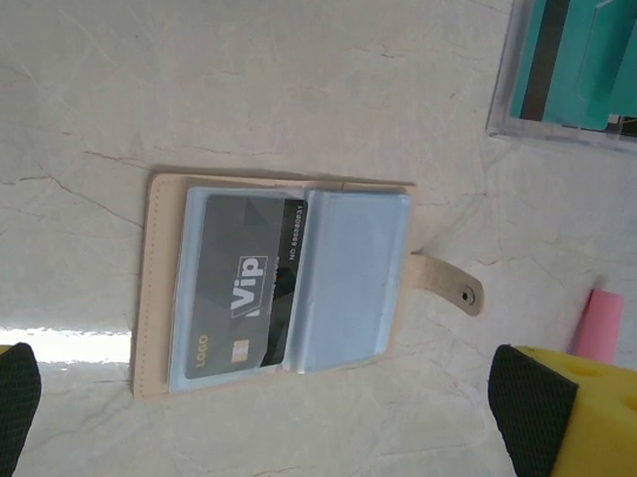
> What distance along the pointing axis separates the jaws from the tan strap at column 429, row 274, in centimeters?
16.3
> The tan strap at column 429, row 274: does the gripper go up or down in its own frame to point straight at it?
down
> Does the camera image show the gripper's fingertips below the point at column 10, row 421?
no
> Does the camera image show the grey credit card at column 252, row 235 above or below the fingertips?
above
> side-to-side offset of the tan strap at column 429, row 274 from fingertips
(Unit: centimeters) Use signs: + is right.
10.3
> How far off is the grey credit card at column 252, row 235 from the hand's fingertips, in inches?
4.7
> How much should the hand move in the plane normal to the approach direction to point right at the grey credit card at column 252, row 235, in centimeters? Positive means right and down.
[-0.4, 3.6]
